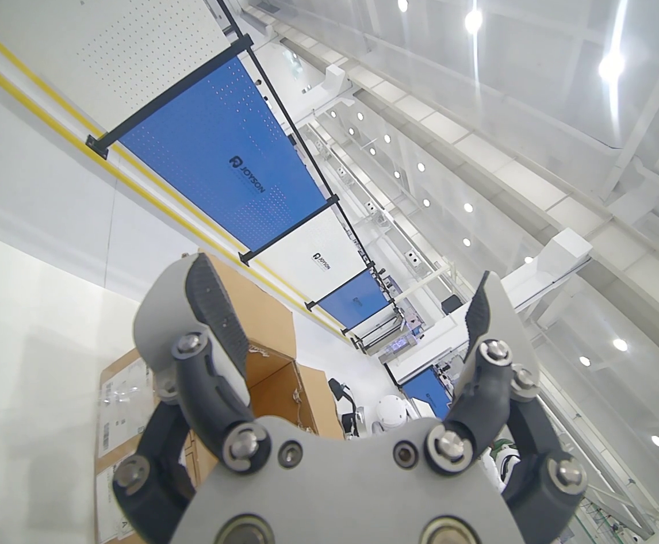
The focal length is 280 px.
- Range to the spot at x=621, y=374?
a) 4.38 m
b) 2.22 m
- a
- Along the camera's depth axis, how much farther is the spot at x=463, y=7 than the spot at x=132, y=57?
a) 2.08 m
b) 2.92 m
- a
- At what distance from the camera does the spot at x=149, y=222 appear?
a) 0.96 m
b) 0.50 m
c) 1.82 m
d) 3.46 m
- c
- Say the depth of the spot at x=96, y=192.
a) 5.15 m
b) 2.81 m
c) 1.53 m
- c
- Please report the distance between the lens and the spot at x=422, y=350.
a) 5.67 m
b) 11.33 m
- a
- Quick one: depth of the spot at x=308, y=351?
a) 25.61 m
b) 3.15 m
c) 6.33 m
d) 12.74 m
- b
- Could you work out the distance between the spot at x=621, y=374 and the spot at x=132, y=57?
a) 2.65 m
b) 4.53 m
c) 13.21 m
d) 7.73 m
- d
